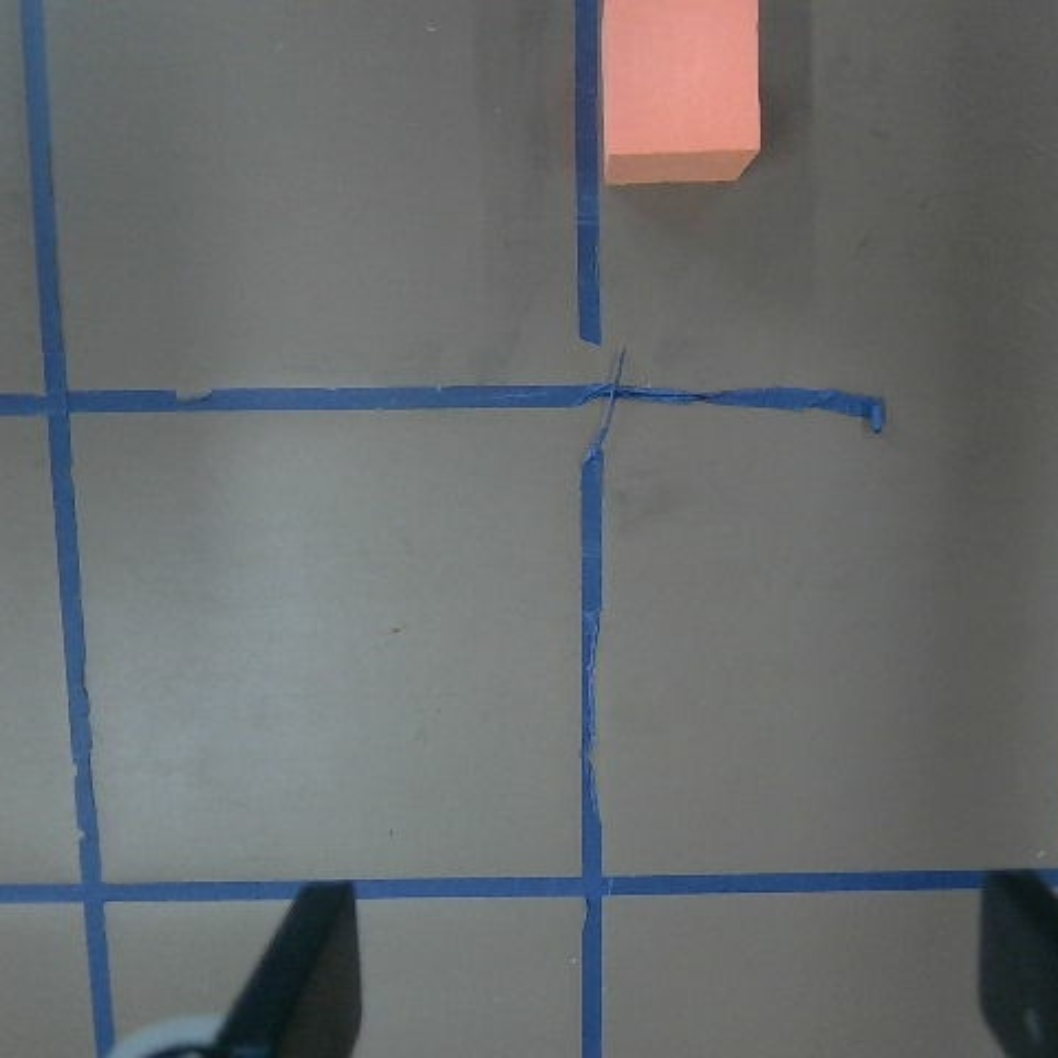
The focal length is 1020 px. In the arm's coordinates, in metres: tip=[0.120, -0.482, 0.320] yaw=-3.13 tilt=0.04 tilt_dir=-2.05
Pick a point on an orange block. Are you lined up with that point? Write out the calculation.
Orange block: pixel (677, 56)
Going straight down, the gripper lands at: (605, 605)
Offset right in the picture ≈ 0.031 m
Offset up in the picture ≈ 0.225 m
Picture right, in the arm's axes = (cos(yaw), sin(yaw)) = (cos(-3.13), sin(-3.13)) = (-1.000, -0.012)
Picture up, in the arm's axes = (-sin(yaw), cos(yaw)) = (0.012, -1.000)
Move = offset right · picture right + offset up · picture up = 0.031 · (-1.000, -0.012) + 0.225 · (0.012, -1.000) = (-0.028, -0.225) m
Goal = tip + move = (0.120, -0.482) + (-0.028, -0.225) = (0.092, -0.707) m
Length of the move = √((-0.028)² + (-0.225)²) = 0.227 m
Lined up (within 0.02 m)? 0.227 ≥ 0.02, so no
